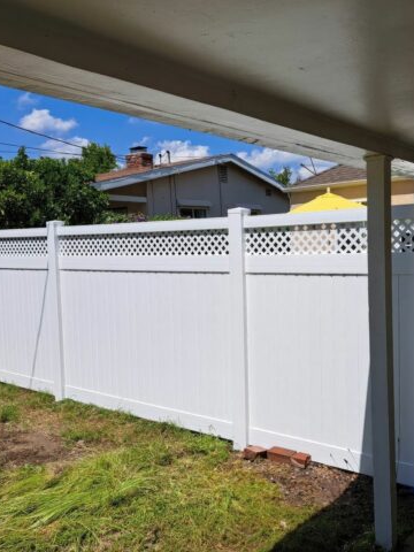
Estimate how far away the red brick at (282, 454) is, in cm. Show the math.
Edge pixels: (266, 451), (291, 457)
Real size ≈ 20.5 cm
Size in the image = √((291 - 266)² + (457 - 451)²) = 26 px
Focal length ≈ 510 px
Depth = focal length × real size / size in the image = 510 × 20.5 / 26 = 402.1 cm
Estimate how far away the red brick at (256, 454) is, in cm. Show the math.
Edge pixels: (241, 452), (267, 454)
Real size ≈ 20.3 cm
Size in the image = √((267 - 241)² + (454 - 452)²) = 26 px
Depth = focal length × real size / size in the image = 510 × 20.3 / 26 = 398.2 cm
